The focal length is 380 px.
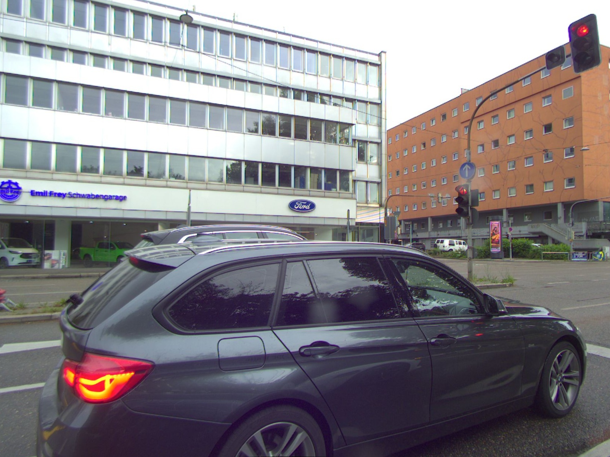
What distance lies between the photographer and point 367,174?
34321 millimetres

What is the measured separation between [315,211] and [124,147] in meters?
13.4

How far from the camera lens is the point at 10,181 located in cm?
2021

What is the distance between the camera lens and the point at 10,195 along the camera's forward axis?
20.0 m

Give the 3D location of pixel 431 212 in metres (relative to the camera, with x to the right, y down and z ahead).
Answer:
(24.83, -3.02, 75.05)

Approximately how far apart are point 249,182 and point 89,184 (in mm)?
9821

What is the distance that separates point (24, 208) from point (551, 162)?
199 ft

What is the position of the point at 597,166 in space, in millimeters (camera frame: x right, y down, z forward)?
(39428, -7961, 52064)

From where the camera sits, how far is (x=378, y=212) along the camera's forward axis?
33.9 metres

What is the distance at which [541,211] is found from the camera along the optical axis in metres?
58.4

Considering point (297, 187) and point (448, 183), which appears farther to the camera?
point (448, 183)

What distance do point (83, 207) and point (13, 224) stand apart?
16.7 meters

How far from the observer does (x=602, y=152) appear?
52509mm

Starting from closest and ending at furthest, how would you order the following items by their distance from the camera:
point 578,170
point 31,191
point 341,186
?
point 31,191 < point 341,186 < point 578,170

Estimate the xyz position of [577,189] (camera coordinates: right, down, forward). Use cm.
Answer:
(3569, -492, 5053)

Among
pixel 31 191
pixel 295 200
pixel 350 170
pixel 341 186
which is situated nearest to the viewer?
pixel 31 191

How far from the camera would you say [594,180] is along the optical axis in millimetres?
51632

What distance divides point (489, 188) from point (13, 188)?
6313 centimetres

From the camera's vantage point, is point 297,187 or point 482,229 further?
point 482,229

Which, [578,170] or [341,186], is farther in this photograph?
[578,170]

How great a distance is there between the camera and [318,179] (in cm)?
2843

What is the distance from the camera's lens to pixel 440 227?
7230 cm

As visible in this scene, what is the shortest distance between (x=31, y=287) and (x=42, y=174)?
12.5 meters
